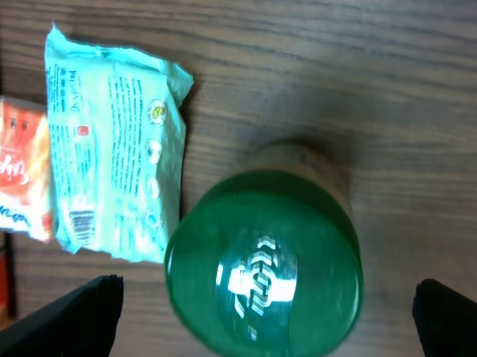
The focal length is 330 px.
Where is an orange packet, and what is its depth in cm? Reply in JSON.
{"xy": [7, 129], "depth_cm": 17.0}
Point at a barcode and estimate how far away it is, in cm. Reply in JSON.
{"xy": [81, 217], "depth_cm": 18.2}
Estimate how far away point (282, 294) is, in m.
0.102
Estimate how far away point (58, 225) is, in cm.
18.8
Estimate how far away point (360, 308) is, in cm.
10.2
